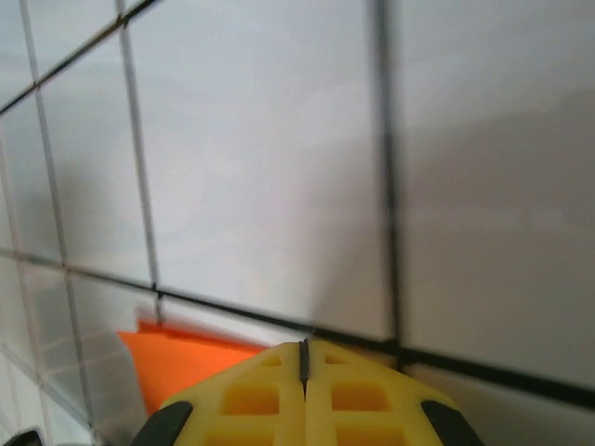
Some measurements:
Pixel <143, 267> or pixel <51, 150>, which one's closer?
Pixel <143, 267>.
Of pixel <468, 188> and pixel <223, 19>, which is a longer way from the camera?
Pixel <223, 19> lies farther out.
What depth does the camera see pixel <310, 292> at?
Roughly 9.3 cm from the viewpoint.
I'm trying to figure out if pixel <347, 20> or pixel <133, 322> is closer to the camera. Which?
That's pixel <347, 20>.
